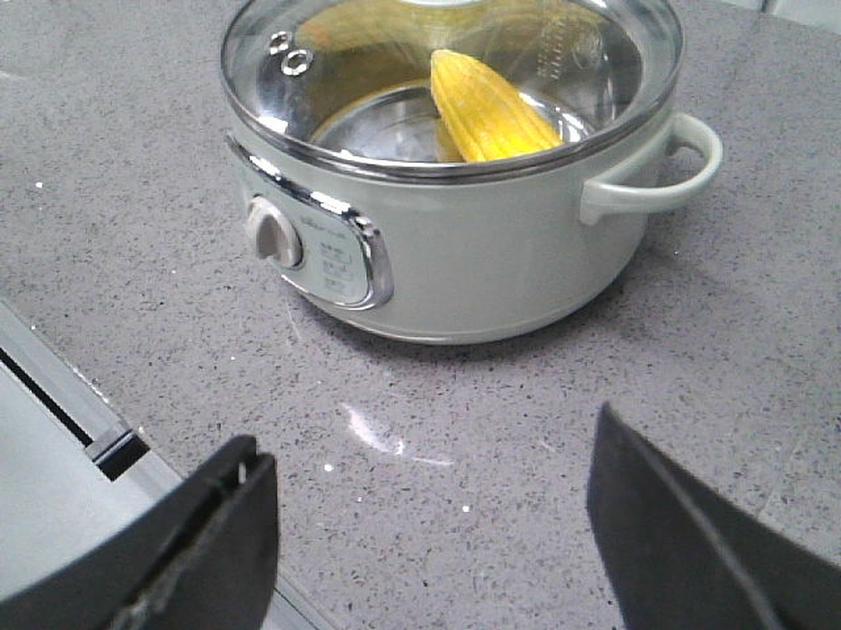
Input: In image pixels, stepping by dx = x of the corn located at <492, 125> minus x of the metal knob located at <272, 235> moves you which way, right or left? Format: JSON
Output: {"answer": "right"}
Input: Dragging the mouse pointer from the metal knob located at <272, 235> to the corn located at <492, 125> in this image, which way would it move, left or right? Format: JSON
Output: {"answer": "right"}
